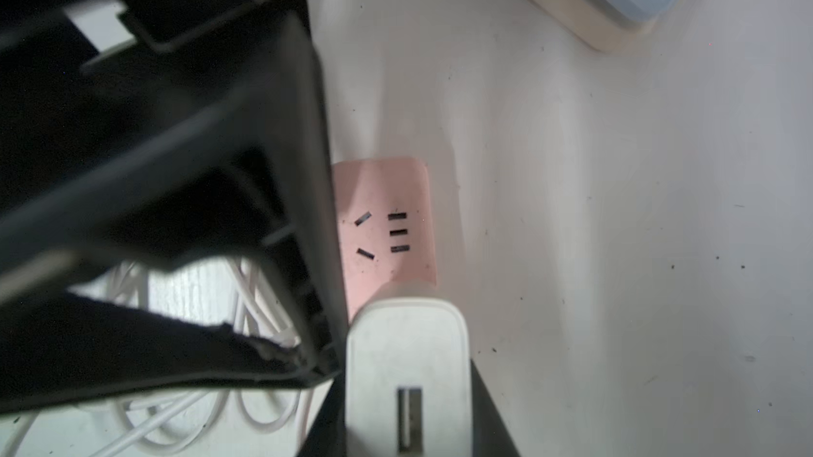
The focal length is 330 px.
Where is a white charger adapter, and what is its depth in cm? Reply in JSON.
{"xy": [407, 354], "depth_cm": 6.3}
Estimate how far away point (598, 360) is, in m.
0.167
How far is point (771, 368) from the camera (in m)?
0.177
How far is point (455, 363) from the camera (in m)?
0.063
